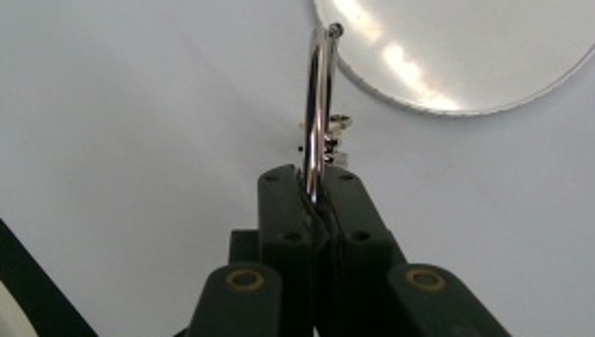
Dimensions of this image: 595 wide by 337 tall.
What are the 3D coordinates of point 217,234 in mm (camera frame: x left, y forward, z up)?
(51, 293, -42)

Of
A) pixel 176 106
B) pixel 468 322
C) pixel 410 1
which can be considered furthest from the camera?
pixel 176 106

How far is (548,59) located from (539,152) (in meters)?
0.052

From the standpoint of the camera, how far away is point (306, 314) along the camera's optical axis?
0.082 meters

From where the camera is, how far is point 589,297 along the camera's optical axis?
281 millimetres

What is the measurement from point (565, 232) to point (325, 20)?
0.184 metres

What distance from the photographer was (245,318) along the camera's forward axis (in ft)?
0.206

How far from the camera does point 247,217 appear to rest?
291 mm

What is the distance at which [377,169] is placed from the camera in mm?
284

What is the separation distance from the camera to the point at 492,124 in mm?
278

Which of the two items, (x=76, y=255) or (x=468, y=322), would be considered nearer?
(x=468, y=322)

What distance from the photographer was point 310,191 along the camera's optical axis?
4.61 inches

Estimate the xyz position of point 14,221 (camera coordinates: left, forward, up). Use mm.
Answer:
(191, 302, -36)

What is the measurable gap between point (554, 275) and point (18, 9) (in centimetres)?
37.0

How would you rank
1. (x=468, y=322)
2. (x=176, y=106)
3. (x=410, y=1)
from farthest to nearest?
1. (x=176, y=106)
2. (x=410, y=1)
3. (x=468, y=322)

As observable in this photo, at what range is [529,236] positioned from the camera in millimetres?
281

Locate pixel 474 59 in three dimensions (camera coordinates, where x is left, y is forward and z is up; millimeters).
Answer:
(-98, 269, 61)

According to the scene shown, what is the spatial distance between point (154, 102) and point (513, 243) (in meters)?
0.232

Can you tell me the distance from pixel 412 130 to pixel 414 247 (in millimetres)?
70

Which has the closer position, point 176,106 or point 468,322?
point 468,322

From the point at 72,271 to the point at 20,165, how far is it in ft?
0.258

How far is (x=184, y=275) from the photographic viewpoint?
0.970ft

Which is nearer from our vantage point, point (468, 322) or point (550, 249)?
point (468, 322)
